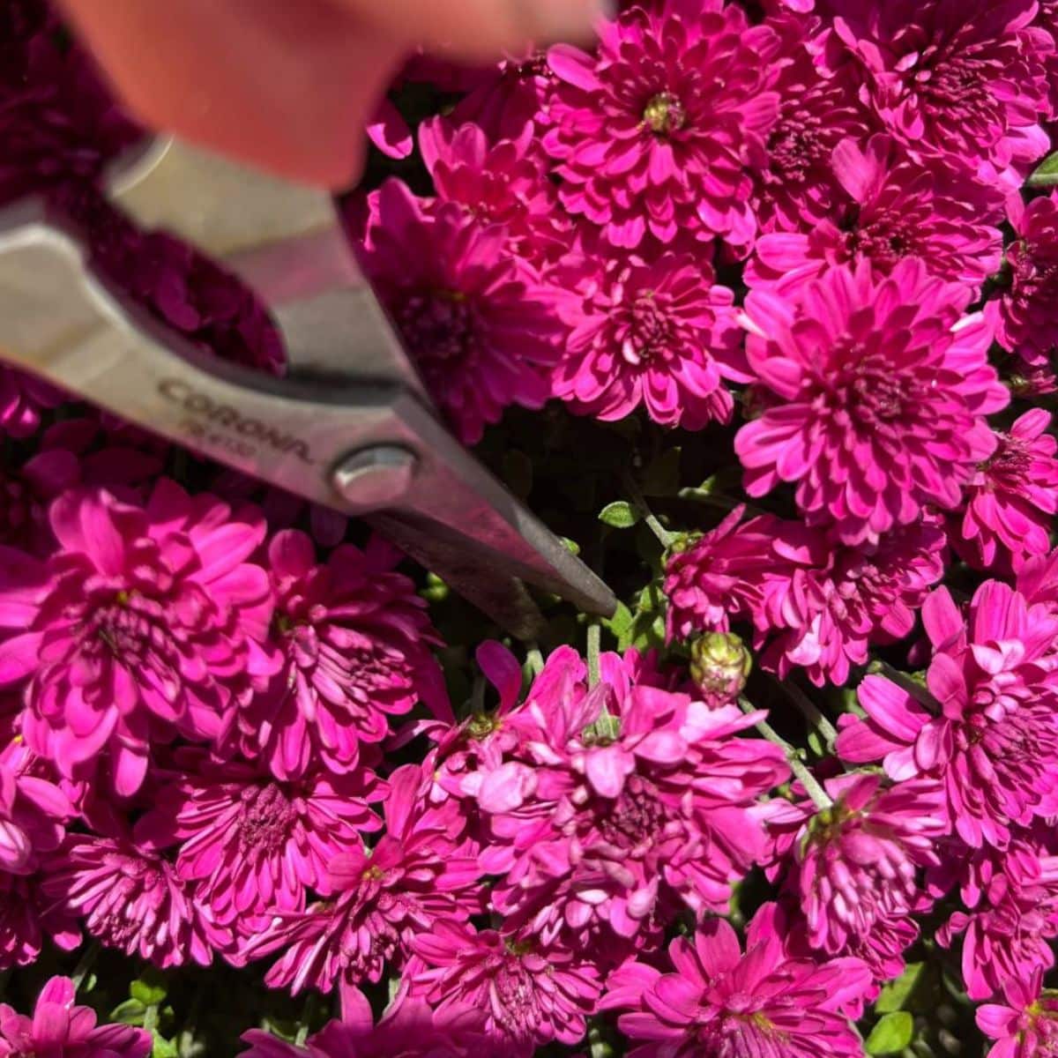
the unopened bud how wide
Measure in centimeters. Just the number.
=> 0.9
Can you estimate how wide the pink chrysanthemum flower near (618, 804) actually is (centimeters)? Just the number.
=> 4.4
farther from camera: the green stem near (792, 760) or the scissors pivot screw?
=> green stem
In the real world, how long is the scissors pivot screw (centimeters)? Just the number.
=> 1.0
